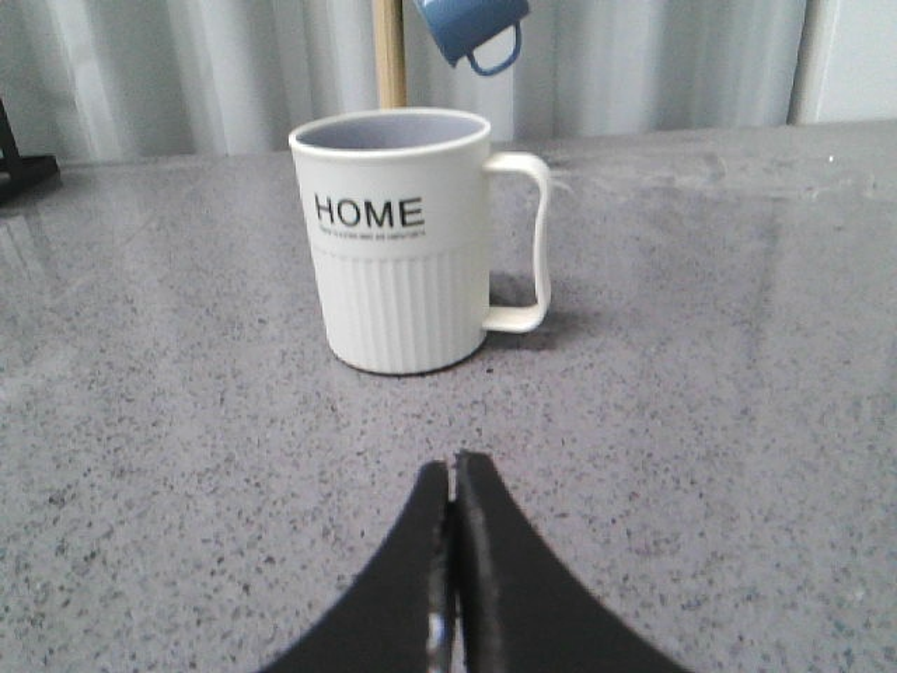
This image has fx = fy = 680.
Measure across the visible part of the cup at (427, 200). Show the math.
True size ≈ 11.4 cm
Edge pixels: (410, 109), (459, 362)
Size in the image = sqrt((459 - 410)^2 + (362 - 109)^2) = 258 px
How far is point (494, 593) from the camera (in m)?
0.074
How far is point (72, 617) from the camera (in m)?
0.189
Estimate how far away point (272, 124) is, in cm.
65.7
